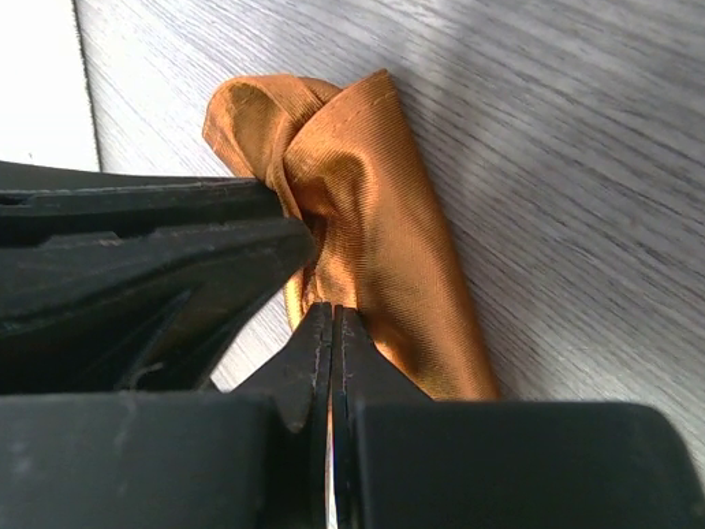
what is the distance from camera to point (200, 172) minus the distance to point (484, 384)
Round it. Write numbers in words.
Four inches.

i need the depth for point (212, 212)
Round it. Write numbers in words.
Five inches.

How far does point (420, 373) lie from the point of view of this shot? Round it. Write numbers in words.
Five inches.

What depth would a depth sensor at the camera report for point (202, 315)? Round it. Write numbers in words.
Five inches.

